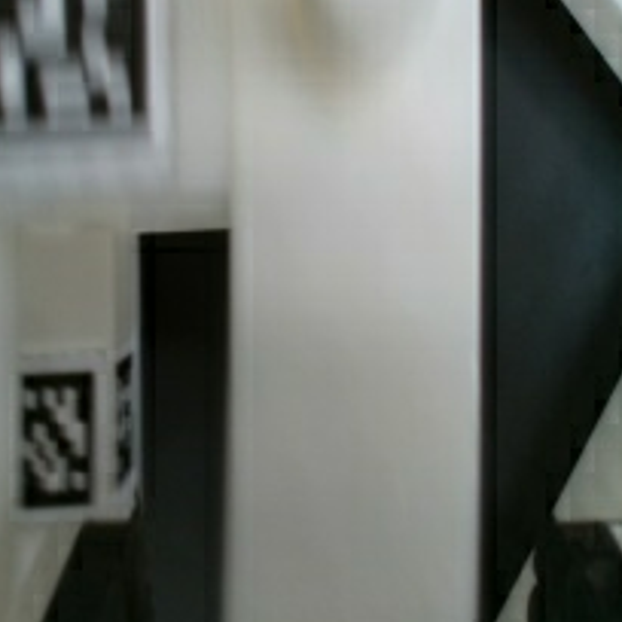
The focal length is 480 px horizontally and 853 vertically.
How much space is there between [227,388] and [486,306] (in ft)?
0.318

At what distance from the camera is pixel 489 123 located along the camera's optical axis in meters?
0.164

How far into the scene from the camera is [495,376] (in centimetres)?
18.5

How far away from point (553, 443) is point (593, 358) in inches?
0.94

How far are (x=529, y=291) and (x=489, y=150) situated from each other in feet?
0.115

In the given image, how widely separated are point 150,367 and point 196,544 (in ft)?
0.151

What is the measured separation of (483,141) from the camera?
0.540 ft

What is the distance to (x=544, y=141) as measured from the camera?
0.547ft

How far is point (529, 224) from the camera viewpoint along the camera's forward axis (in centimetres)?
17.3

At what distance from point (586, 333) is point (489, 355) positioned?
0.038 m

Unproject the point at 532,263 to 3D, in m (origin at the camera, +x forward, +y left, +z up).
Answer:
(0.176, -0.080, 0.010)

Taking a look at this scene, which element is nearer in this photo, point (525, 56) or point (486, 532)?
point (525, 56)

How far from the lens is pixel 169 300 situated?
169mm

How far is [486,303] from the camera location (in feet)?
0.584

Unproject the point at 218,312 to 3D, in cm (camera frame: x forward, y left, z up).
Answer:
(17.2, 3.3, 0.0)

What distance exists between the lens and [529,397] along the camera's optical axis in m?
0.188

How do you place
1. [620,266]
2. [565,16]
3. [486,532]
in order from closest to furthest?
1. [565,16]
2. [620,266]
3. [486,532]

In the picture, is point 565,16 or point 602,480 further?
point 602,480

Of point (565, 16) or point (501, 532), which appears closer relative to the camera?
point (565, 16)

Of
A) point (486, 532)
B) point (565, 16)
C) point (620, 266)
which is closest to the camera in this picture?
point (565, 16)

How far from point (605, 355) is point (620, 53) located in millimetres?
68

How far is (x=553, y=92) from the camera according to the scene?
0.164m

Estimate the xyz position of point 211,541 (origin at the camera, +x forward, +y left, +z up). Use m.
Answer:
(0.191, 0.039, -0.051)
